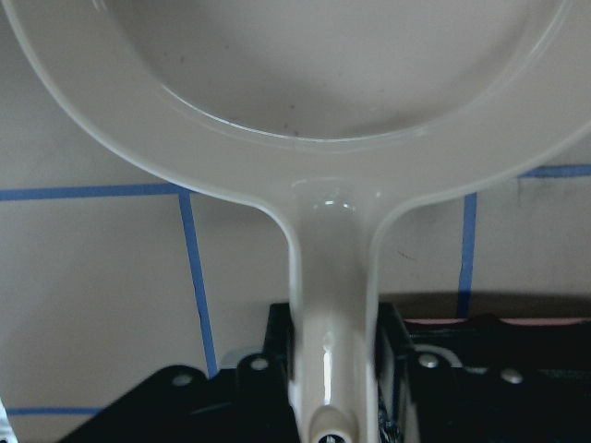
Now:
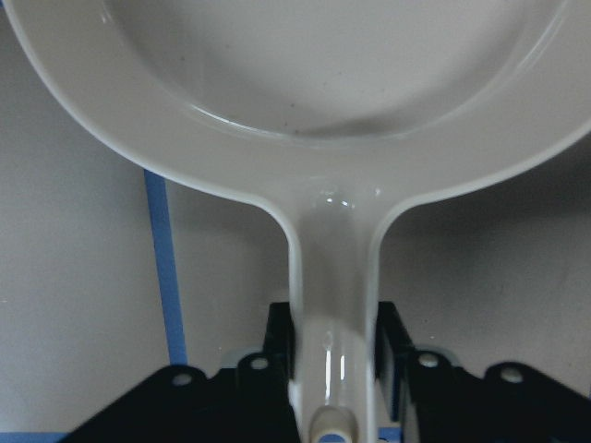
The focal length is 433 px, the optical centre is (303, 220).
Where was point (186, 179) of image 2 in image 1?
moved
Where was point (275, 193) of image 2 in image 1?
moved
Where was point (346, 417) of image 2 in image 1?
moved
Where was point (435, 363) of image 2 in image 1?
on the gripper
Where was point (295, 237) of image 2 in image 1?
moved
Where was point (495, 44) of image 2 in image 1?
out of view
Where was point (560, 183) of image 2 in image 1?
out of view
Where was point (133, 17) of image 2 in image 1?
out of view
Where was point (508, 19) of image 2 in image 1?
out of view
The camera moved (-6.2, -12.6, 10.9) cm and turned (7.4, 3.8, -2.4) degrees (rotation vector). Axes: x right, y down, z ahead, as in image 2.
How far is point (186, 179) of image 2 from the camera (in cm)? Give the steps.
Same point in image 1: it moved, so can't triangulate
Estimated depth ≈ 14.6 cm
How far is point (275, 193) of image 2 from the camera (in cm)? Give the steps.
Same point in image 1: it moved, so can't triangulate
Estimated depth ≈ 15.4 cm
